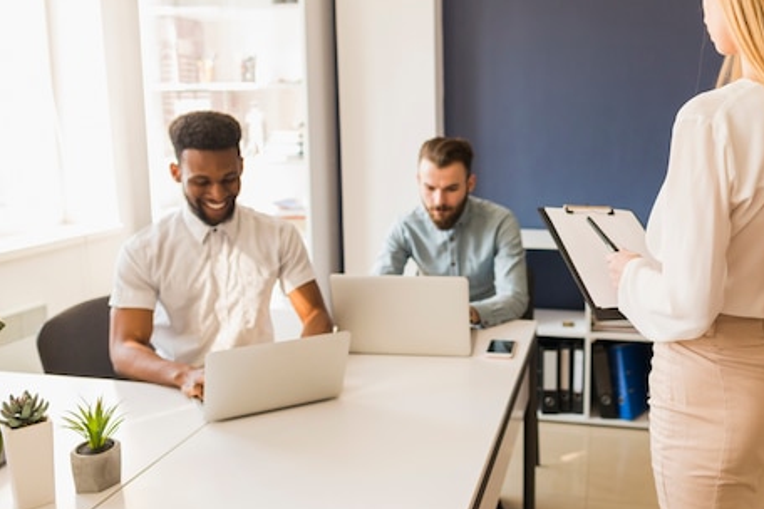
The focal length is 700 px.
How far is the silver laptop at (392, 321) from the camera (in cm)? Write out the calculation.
Edge pixels: (332, 313), (469, 317)
Real size: about 38.4 cm
Size in the image = sqrt((469 - 332)^2 + (317 - 313)^2) = 137 px
Distance from the camera = focal length * real size / size in the image = 700 * 38.4 / 137 = 196.2 cm
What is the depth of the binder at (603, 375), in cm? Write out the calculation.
Edge pixels: (598, 341), (607, 418)
Real size: about 36.1 cm
Size in the image = sqrt((607 - 598)^2 + (418 - 341)^2) = 78 px
Distance from the camera = focal length * real size / size in the image = 700 * 36.1 / 78 = 324.0 cm
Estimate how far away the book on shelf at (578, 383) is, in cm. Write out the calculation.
Edge pixels: (578, 344), (578, 414)
Real size: about 32.8 cm
Size in the image = 414 - 344 = 70 px
Distance from the camera = focal length * real size / size in the image = 700 * 32.8 / 70 = 328.0 cm
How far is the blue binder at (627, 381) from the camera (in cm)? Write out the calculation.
Edge pixels: (628, 342), (631, 420)
Real size: about 36.2 cm
Size in the image = sqrt((631 - 628)^2 + (420 - 342)^2) = 78 px
Distance from the camera = focal length * real size / size in the image = 700 * 36.2 / 78 = 324.9 cm
